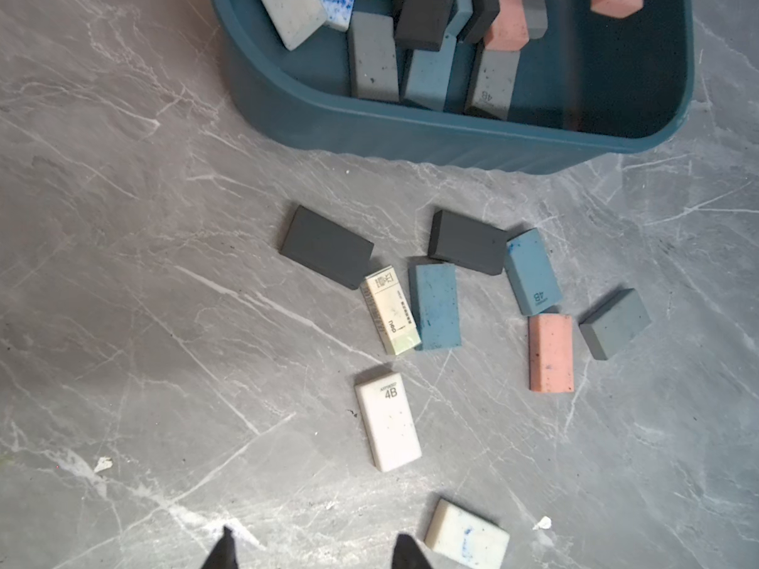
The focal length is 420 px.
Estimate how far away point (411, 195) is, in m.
0.242
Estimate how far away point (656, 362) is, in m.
0.287
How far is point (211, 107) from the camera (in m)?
0.214
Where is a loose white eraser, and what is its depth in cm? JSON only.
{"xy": [467, 538], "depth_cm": 22.9}
